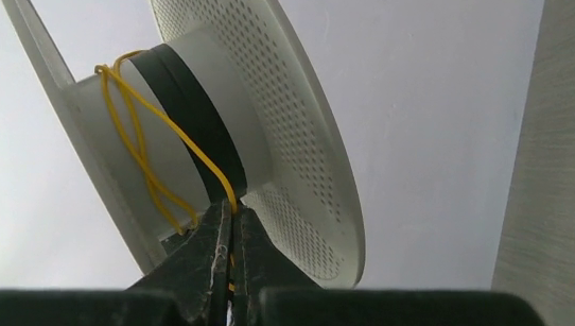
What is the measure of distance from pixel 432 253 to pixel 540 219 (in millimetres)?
212

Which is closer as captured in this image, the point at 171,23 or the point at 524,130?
the point at 171,23

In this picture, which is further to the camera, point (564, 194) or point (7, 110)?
point (7, 110)

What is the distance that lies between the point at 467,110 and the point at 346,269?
0.640 meters

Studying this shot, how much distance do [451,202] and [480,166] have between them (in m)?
0.072

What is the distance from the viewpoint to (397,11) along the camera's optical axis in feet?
2.501

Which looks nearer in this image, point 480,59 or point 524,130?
point 524,130

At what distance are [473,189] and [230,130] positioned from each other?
65.0cm

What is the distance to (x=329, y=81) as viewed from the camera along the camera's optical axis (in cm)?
76.9

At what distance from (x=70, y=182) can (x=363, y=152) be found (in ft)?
1.666

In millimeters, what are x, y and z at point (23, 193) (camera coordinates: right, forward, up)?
(-476, 781, -56)

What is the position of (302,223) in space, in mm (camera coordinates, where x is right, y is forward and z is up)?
(6, 207, -27)

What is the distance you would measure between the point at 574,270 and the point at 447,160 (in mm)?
291

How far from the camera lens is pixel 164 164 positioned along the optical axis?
0.597ft

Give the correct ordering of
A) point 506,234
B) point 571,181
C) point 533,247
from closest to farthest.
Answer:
point 571,181 → point 533,247 → point 506,234

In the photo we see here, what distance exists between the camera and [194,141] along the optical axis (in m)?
0.188

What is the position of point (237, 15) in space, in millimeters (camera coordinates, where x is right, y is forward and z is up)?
(-18, 164, 53)

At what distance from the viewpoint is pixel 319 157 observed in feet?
0.535

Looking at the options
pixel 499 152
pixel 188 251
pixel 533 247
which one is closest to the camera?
pixel 188 251

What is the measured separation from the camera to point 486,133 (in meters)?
0.756

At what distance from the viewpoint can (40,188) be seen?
0.778 m

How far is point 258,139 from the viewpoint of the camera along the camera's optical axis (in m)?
0.199

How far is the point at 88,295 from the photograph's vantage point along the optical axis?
0.110 ft
